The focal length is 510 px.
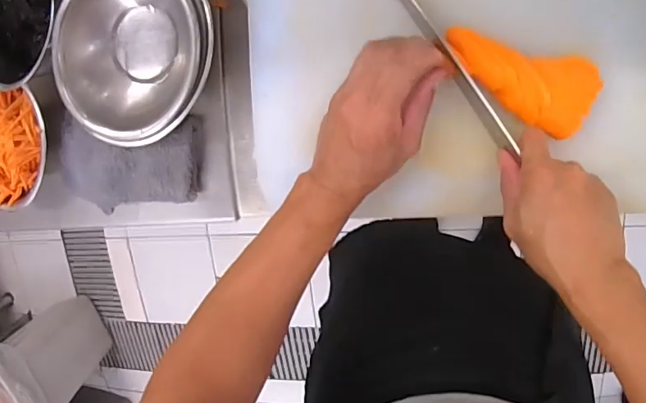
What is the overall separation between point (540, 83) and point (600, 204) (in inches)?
4.30

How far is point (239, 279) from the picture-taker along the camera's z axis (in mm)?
375

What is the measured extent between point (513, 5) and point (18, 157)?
51.3cm

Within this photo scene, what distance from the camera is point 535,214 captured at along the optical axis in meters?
0.33

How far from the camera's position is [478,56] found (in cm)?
37.6

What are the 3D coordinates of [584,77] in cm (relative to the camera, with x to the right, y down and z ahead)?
(20.6, -10.5, 35.9)

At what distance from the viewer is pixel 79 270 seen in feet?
5.10

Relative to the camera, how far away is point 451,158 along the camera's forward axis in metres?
0.42

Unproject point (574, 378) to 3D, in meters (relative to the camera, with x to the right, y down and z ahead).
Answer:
(0.281, 0.204, 0.499)

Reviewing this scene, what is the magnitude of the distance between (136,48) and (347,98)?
0.23 m

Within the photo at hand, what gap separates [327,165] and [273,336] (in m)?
0.14

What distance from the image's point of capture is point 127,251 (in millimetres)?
1506

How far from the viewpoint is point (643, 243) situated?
117.9cm

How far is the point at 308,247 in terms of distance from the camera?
0.38 m

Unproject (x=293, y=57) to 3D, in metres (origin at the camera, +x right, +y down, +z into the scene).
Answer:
(-0.029, -0.123, 0.425)

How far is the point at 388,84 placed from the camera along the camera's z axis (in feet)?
1.11
